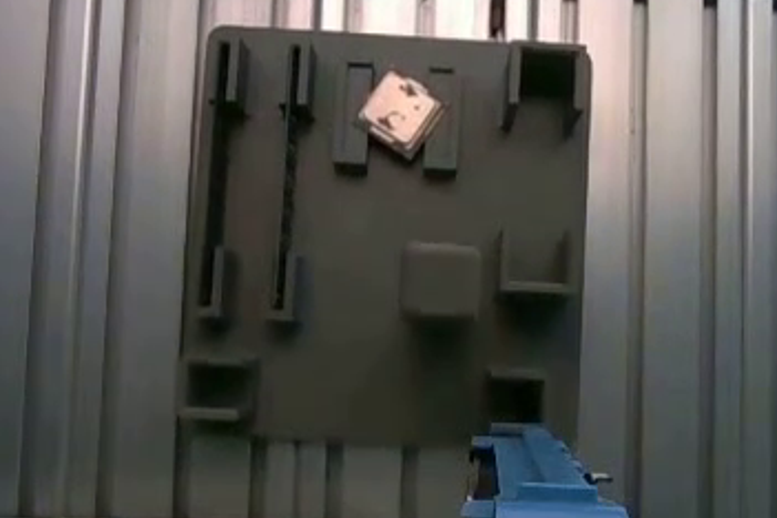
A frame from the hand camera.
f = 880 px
A gripper closing on the small chip at [399, 116] needs an opening of about 3.7 cm.
The camera depth at the small chip at [399, 116] is 45.7 cm.
